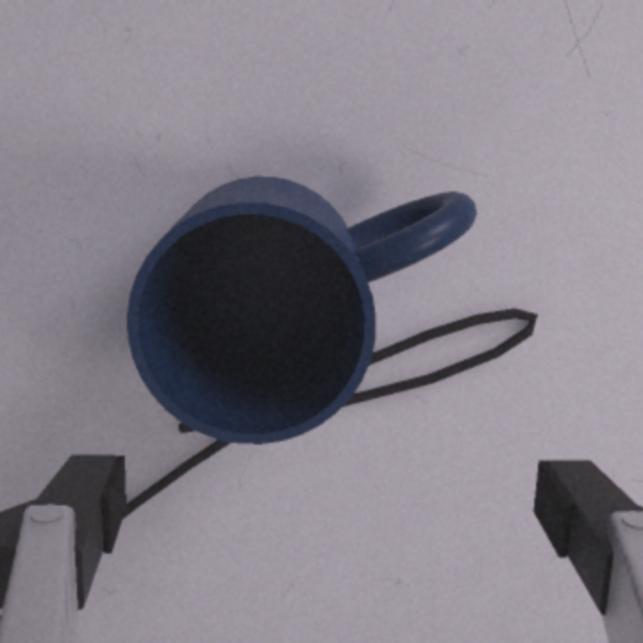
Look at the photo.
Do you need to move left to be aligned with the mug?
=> yes
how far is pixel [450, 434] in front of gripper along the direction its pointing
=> 0.167 metres
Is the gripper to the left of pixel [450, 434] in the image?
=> yes
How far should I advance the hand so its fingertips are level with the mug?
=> 0.167 metres
